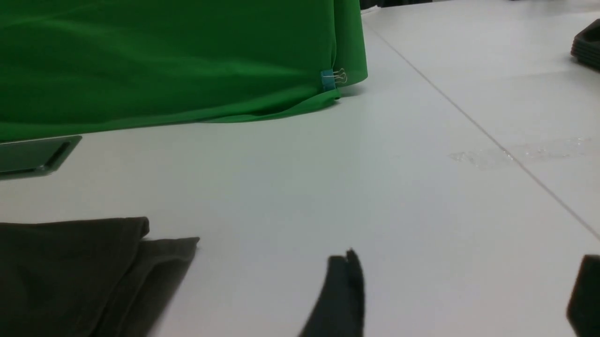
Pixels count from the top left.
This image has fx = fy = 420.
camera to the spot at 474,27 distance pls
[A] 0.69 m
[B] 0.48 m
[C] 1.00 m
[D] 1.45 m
C
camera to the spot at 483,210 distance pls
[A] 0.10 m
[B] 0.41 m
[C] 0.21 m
B
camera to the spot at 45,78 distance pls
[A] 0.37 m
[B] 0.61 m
B
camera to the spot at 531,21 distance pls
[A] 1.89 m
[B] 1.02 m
B
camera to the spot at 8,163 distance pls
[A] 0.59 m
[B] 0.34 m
A
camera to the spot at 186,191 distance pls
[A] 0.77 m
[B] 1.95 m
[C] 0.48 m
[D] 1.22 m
C
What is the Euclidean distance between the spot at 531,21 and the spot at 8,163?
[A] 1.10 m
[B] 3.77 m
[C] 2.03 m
A
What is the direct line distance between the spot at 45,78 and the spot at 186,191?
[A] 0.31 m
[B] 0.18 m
A
